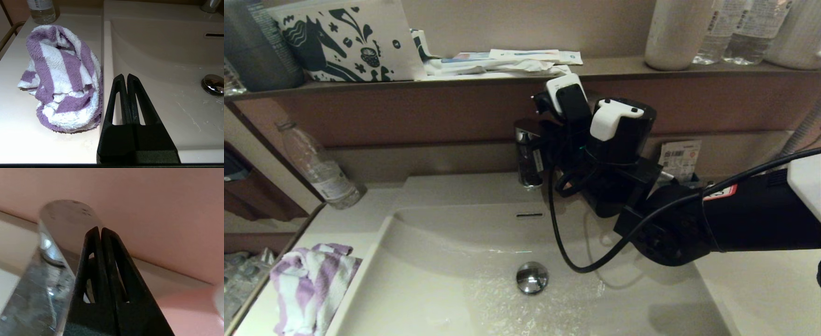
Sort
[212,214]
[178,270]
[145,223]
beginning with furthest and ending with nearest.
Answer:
[178,270] > [145,223] > [212,214]

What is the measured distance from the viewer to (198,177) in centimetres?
16.1

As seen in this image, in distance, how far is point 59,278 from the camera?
16.9cm

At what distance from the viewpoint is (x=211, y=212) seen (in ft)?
0.59

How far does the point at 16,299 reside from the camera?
0.15 meters

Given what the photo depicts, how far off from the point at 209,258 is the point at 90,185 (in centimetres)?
13.5

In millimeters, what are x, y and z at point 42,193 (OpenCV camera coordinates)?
(-68, -57, 205)

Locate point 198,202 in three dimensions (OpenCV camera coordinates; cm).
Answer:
(6.5, -3.8, 17.4)

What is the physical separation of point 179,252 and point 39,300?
13.8 cm

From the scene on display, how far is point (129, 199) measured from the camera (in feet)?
0.62

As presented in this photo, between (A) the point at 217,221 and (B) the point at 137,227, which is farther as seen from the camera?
(B) the point at 137,227

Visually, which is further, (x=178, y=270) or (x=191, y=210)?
(x=178, y=270)

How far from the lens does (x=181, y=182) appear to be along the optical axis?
0.17 metres

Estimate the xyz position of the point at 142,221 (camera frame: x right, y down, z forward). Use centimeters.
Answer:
(2.7, -2.8, 20.6)

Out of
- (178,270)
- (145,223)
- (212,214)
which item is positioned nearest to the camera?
(212,214)

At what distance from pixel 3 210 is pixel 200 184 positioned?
0.20 meters

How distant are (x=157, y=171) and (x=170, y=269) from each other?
0.373ft

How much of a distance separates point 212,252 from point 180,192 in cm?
7.4

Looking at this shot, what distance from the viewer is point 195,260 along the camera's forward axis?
22.9 cm

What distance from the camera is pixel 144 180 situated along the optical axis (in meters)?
0.17

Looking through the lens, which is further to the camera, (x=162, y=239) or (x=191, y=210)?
(x=162, y=239)

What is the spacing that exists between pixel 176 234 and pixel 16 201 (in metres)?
0.16

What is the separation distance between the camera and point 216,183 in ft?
0.53
